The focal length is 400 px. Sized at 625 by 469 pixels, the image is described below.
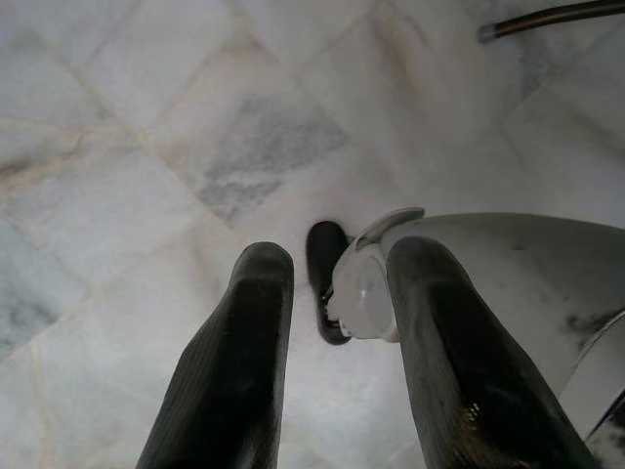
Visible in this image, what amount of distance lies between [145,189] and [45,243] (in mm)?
183

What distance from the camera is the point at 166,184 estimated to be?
0.629 meters

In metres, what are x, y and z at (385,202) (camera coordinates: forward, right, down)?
(0.633, 0.112, -0.049)

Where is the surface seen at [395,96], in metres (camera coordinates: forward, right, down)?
(0.632, 0.128, -0.220)

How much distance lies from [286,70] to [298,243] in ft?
0.908

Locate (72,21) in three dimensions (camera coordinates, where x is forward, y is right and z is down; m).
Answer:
(0.626, -0.386, -0.338)

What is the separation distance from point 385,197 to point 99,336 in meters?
0.509

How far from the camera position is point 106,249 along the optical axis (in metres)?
0.629

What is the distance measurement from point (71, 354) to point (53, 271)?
0.447ft

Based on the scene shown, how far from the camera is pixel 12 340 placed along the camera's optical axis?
24.69 inches

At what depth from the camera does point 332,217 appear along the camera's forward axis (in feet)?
2.074

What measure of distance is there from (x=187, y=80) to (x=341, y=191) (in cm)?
30.3

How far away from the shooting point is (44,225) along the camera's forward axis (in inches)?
24.68

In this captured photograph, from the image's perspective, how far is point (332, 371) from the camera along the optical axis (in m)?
0.635

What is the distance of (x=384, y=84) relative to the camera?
2.072 ft

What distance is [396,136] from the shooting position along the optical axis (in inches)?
24.90

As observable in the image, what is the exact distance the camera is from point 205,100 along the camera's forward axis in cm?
62.8

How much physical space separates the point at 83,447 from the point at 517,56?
940 millimetres
